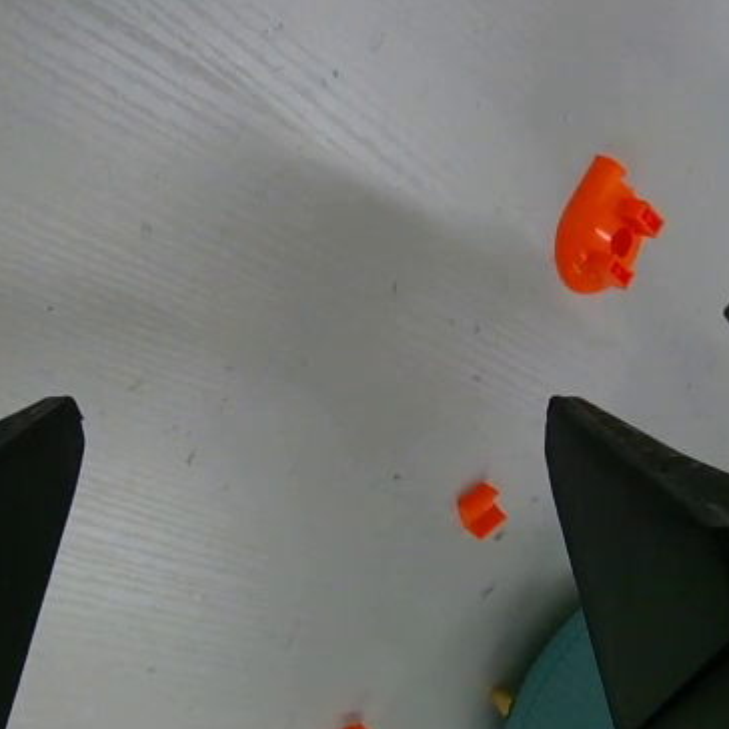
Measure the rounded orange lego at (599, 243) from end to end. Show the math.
Actual size ≈ 4.5 cm
Opposite edges: (573, 291), (630, 189)
Size in the image = sqrt((630 - 573)^2 + (291 - 189)^2) = 117 px
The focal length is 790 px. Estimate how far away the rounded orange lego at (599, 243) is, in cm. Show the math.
Depth = focal length * actual size / size in the image = 790 * 4.5 / 117 = 30.4 cm
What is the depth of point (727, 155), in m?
0.345
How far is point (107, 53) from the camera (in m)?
0.199
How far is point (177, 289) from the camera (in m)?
0.227
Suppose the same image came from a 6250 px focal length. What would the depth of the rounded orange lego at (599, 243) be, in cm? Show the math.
Depth = focal length * actual size / size in the image = 6250 * 4.5 / 117 = 240.4 cm
